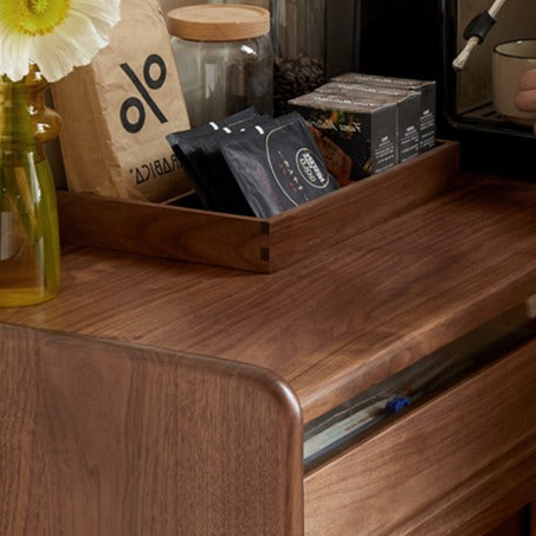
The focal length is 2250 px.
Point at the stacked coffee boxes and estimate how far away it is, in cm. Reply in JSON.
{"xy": [369, 122], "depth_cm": 237.5}
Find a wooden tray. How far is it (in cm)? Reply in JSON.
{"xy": [257, 231], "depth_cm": 221.2}
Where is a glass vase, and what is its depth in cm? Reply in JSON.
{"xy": [26, 194], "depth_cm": 212.0}
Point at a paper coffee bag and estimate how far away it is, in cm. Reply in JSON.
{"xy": [124, 109], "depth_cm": 230.5}
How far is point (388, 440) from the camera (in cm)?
208.0
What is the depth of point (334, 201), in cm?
230.1
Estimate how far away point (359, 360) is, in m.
2.030
